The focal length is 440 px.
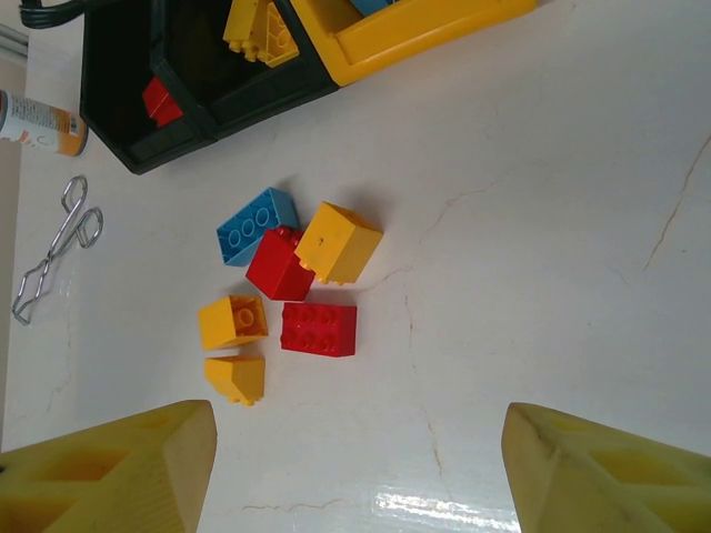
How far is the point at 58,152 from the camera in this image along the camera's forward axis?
21.21 inches

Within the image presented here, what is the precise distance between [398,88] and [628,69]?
128 millimetres

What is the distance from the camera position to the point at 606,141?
0.682ft

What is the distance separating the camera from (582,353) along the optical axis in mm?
205

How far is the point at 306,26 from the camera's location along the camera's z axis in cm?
24.9

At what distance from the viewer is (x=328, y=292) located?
0.977 feet

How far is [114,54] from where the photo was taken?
15.67 inches

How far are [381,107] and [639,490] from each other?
26.5 cm

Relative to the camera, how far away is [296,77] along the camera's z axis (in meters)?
0.28

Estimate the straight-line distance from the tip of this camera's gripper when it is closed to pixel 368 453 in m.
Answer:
0.19

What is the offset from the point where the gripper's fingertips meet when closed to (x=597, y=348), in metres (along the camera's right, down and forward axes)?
(0.112, 0.004, 0.108)

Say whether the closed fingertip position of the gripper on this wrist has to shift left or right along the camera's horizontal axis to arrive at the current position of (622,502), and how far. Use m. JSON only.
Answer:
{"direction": "right", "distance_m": 0.034}

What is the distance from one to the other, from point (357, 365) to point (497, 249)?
114 millimetres

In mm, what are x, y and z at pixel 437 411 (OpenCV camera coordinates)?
(47, 81, 245)

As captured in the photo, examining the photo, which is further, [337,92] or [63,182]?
[63,182]

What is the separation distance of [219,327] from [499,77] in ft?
0.80

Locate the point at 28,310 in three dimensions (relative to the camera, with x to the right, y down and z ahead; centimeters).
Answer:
(-45.4, 6.1, 60.4)

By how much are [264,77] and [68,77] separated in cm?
47.9

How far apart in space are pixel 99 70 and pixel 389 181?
29.6 centimetres

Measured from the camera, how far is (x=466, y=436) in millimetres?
234

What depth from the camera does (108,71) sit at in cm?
39.1

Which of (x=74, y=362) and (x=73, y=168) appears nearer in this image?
(x=74, y=362)

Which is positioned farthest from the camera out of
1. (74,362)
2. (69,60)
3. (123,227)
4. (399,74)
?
(69,60)

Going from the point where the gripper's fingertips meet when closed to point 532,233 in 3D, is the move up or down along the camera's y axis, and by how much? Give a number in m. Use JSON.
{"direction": "up", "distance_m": 0.051}

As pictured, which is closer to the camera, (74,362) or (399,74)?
(399,74)

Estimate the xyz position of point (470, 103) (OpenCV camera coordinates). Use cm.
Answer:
(6.7, -9.4, 25.0)

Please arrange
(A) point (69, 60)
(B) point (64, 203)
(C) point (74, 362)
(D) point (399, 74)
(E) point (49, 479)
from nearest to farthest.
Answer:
(E) point (49, 479), (D) point (399, 74), (C) point (74, 362), (B) point (64, 203), (A) point (69, 60)
